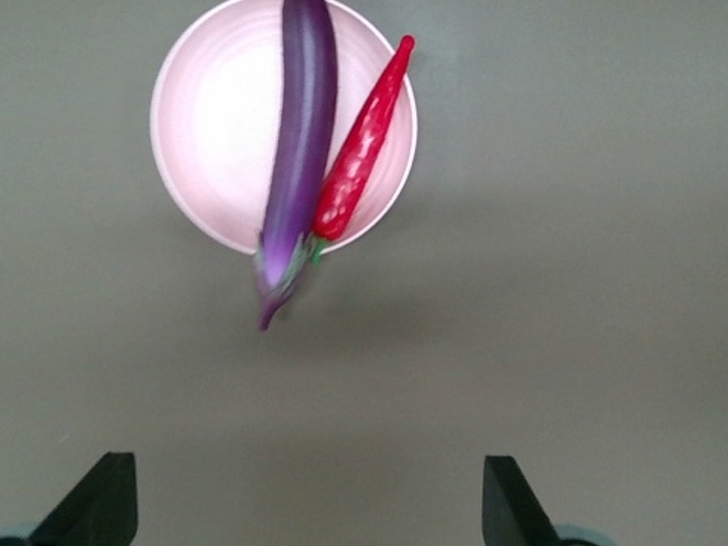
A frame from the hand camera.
Could you estimate how far the spot at (715,304) is from the camera? No need to be exact. Answer in a sentence.
Answer: The z-distance from the camera to the spot at (715,304) is 504 mm.
Depth of the spot at (192,148) from the viewer? No need to be exact. Answer in a sentence.
Answer: The camera sees the spot at (192,148) at a depth of 452 mm.
Can you tell if the spot at (614,318) is more than 900 mm away from the camera? Answer yes or no.
Answer: no
What depth would a depth sensor at the camera report for the spot at (578,102)? No need to be exact. Answer in a sentence.
Answer: The spot at (578,102) sits 462 mm from the camera.
I'd like the distance from the camera to the spot at (113,387). No need to be exact. Answer in a sentence.
Answer: Seen from the camera, the spot at (113,387) lies at a depth of 505 mm.
Find the depth of the spot at (476,449). No need to be exact. Answer in a sentence.
Answer: The spot at (476,449) has a depth from the camera of 528 mm.
how far away is the spot at (468,303) from the camera in this shot
No need to be exact. Answer in a sentence.
Answer: Seen from the camera, the spot at (468,303) lies at a depth of 497 mm.
